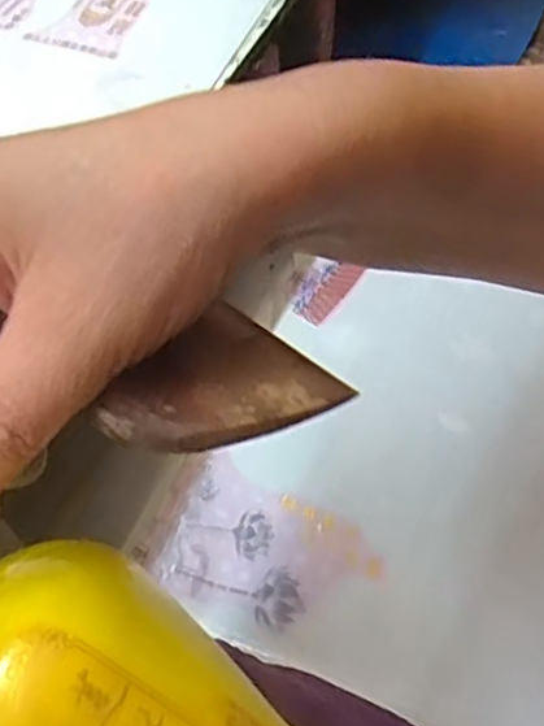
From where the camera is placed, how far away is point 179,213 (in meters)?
0.174

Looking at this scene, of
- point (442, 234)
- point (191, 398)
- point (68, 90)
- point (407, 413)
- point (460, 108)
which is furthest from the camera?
point (407, 413)

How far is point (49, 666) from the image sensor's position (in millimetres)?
194

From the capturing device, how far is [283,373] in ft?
0.668

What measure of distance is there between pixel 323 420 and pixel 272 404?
230 mm

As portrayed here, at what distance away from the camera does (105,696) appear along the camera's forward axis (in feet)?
0.646

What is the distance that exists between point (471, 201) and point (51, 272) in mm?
131

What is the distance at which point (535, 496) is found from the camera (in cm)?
40.8

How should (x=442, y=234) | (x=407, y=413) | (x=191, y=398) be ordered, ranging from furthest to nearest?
(x=407, y=413), (x=442, y=234), (x=191, y=398)

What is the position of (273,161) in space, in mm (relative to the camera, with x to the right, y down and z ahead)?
(0, -47, 180)

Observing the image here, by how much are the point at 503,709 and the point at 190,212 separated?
279 millimetres

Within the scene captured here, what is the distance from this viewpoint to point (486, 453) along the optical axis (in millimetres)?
418

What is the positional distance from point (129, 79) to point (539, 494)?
0.949 ft

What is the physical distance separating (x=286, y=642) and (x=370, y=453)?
100 millimetres

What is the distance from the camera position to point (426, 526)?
15.60 inches

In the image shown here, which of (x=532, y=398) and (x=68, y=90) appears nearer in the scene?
(x=68, y=90)

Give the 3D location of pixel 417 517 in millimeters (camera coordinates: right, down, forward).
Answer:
(71, 74, 398)

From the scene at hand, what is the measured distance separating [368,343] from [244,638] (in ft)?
0.544

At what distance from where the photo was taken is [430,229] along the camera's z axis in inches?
9.52

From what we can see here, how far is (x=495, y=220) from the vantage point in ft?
0.818

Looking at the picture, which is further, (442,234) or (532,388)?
(532,388)

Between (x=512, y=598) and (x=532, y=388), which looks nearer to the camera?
(x=512, y=598)

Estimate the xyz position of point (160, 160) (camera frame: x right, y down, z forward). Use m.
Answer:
(-0.025, -0.046, 0.175)
